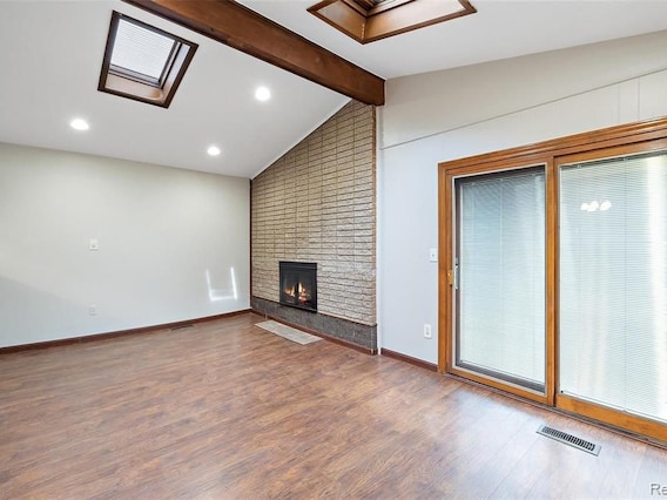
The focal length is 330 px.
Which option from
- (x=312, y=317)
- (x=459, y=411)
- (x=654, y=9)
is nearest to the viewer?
(x=654, y=9)

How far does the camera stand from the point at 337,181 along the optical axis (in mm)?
4064

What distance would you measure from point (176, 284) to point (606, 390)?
5.13 metres

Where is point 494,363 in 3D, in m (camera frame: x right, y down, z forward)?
(1.35, 0.95, 2.74)

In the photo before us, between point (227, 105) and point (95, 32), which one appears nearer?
point (95, 32)

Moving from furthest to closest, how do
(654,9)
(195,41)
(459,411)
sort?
(195,41) → (459,411) → (654,9)

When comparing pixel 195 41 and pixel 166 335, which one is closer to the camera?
pixel 195 41

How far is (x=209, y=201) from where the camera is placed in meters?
5.46

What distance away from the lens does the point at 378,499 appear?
1.56 m

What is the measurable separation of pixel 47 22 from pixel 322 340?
3745 mm

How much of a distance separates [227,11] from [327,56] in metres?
0.88

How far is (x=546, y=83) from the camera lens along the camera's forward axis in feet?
7.73

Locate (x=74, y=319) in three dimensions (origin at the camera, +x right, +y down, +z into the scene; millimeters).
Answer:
(-3234, 874, 4335)

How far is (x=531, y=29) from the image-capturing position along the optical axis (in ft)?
6.91

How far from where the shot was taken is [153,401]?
8.69 ft

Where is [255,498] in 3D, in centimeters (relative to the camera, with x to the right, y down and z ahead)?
(-37, 118, 161)

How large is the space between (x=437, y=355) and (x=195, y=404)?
208 cm

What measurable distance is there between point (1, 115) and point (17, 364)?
2.50m

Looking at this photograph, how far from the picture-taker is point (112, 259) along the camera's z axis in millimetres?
4587

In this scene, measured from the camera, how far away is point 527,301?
8.36 ft

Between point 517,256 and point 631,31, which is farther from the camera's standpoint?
point 517,256

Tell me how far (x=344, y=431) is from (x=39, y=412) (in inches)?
88.4

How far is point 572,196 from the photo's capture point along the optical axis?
229cm
